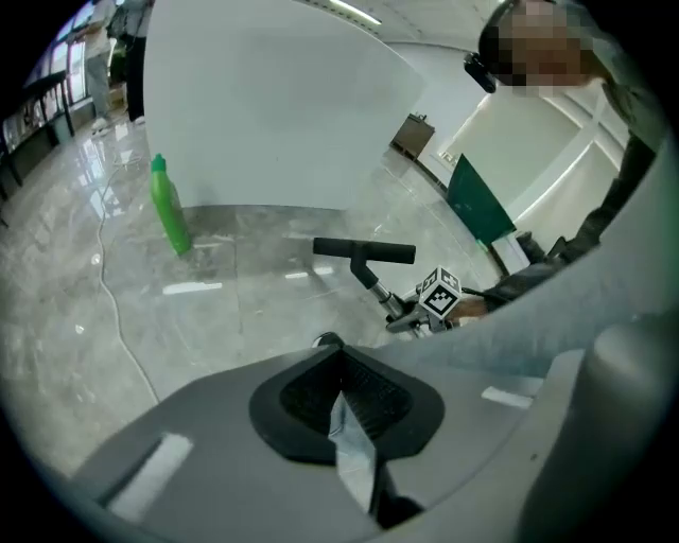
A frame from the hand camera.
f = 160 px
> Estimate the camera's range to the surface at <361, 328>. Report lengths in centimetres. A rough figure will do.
45
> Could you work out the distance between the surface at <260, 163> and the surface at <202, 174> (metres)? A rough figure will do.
0.18
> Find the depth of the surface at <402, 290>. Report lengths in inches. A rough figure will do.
24
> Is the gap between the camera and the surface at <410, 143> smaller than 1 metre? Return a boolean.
False
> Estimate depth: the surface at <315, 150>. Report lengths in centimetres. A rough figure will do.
43
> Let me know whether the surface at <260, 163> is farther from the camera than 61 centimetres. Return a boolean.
False
